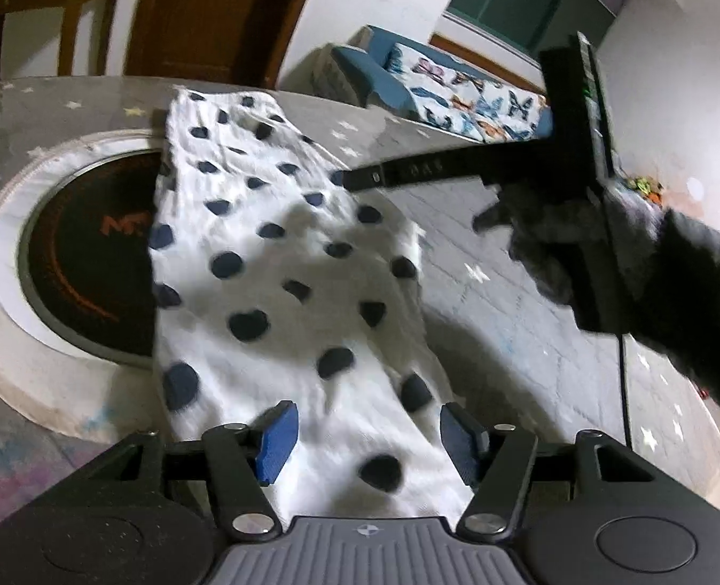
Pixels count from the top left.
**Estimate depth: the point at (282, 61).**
About 73.5 inches.

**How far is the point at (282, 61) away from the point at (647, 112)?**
About 113.9 inches.

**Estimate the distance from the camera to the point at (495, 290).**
About 13.5 inches.

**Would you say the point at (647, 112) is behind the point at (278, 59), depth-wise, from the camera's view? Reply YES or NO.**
YES.

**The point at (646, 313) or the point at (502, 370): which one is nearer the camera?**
The point at (646, 313).

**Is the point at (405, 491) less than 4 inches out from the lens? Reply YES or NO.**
NO.

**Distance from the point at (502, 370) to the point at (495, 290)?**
About 3.8 inches.

